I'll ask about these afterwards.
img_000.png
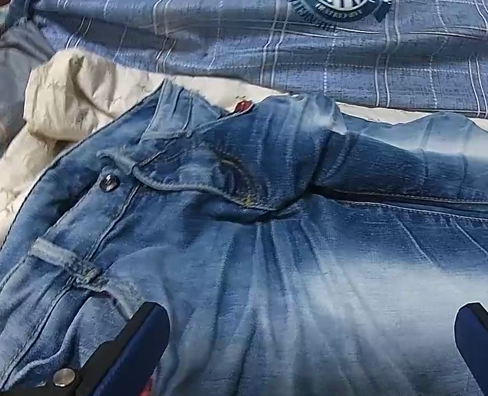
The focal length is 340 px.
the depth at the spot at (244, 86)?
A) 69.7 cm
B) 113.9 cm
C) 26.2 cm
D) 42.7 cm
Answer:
D) 42.7 cm
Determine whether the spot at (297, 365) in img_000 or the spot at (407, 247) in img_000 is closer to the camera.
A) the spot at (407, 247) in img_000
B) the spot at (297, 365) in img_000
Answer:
B) the spot at (297, 365) in img_000
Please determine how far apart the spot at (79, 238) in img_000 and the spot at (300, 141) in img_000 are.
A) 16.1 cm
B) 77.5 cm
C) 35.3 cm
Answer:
A) 16.1 cm
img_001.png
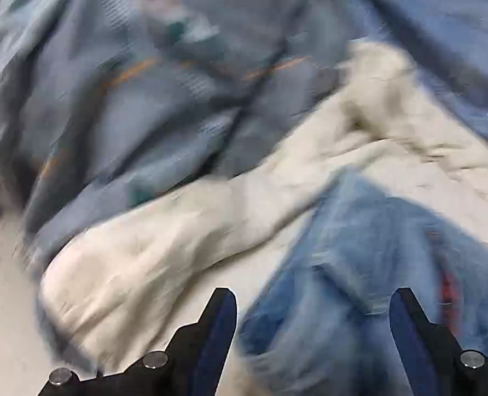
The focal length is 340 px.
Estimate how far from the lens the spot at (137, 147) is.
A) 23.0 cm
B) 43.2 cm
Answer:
A) 23.0 cm
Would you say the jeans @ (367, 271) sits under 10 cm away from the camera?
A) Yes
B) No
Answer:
B) No
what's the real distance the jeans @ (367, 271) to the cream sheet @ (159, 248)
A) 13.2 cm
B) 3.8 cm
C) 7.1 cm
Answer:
A) 13.2 cm
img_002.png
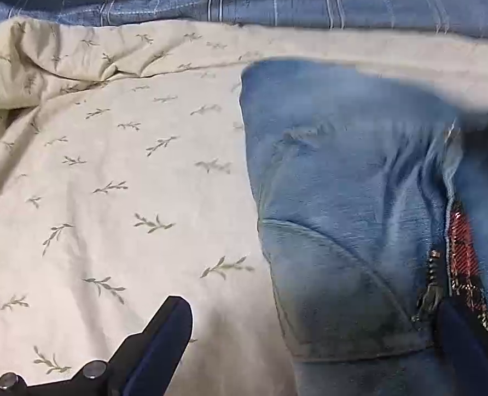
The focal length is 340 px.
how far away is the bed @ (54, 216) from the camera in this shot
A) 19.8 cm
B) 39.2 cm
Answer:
A) 19.8 cm
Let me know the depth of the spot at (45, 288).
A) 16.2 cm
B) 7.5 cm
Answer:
A) 16.2 cm
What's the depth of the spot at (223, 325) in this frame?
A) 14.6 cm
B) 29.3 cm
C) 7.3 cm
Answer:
A) 14.6 cm
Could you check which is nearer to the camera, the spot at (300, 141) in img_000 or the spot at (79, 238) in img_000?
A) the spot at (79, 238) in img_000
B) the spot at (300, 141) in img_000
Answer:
A) the spot at (79, 238) in img_000
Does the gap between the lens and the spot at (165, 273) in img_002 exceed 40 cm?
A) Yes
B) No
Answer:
B) No
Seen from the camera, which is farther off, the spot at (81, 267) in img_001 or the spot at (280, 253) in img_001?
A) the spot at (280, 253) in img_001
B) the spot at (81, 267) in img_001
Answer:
A) the spot at (280, 253) in img_001
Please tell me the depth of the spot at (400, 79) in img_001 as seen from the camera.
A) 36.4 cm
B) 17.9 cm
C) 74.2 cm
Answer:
A) 36.4 cm
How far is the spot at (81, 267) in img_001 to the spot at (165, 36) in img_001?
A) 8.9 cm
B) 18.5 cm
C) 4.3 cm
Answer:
B) 18.5 cm
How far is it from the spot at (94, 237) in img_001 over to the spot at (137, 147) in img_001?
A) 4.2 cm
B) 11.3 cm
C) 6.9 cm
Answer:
C) 6.9 cm
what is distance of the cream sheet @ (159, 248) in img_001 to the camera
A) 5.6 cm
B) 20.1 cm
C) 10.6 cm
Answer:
B) 20.1 cm
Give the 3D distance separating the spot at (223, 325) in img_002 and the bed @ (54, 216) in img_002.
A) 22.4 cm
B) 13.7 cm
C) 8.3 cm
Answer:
B) 13.7 cm
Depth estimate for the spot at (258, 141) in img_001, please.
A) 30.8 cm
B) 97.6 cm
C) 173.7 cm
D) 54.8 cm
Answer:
A) 30.8 cm
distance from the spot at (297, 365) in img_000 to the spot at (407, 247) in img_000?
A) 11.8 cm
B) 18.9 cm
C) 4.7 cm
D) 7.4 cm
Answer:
A) 11.8 cm
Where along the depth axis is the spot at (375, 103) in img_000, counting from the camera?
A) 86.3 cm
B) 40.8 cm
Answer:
B) 40.8 cm
